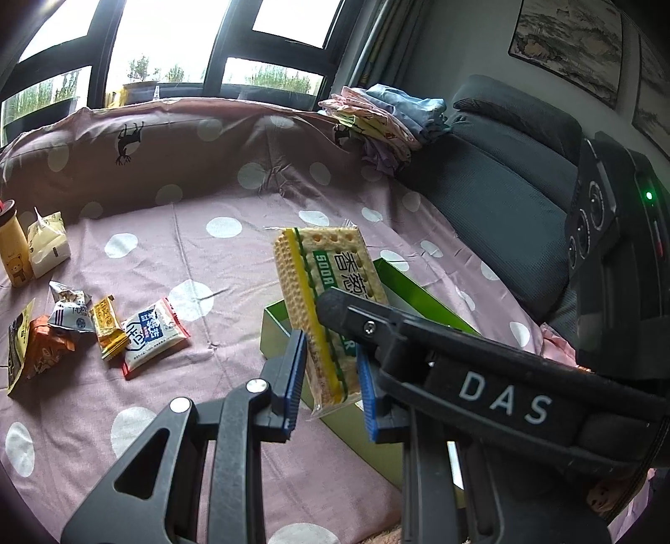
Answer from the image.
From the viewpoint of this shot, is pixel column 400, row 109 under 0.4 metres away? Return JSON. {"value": false}
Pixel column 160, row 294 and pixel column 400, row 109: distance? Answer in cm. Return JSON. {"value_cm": 87.1}
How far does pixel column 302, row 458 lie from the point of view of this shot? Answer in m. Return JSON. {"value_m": 0.198}
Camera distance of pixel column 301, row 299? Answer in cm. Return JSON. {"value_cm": 12.9}
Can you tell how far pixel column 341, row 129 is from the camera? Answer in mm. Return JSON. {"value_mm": 708}
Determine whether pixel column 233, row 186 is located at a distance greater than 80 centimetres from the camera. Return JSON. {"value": false}
